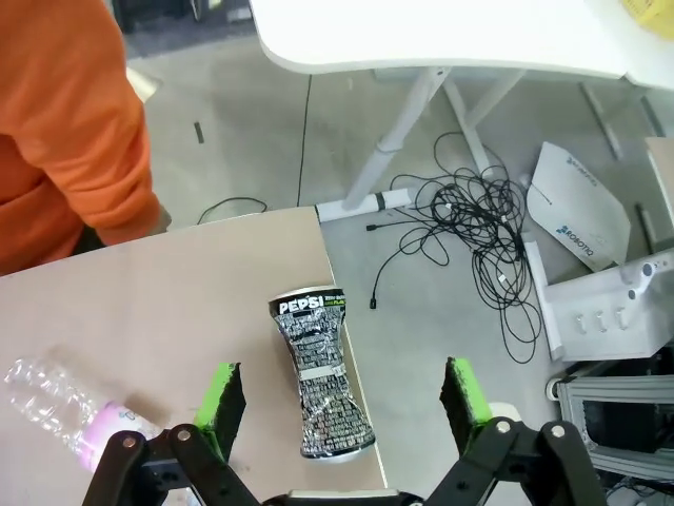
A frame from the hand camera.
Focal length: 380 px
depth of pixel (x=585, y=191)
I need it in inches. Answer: Around 53.9 in.
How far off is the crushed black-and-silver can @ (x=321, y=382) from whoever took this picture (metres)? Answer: Around 0.228 m.
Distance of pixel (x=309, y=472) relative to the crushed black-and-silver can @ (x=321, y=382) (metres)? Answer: Around 0.085 m.
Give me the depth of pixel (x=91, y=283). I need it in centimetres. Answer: Around 25.2 cm.
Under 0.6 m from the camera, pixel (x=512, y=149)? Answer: No.
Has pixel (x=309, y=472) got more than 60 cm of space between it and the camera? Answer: No.
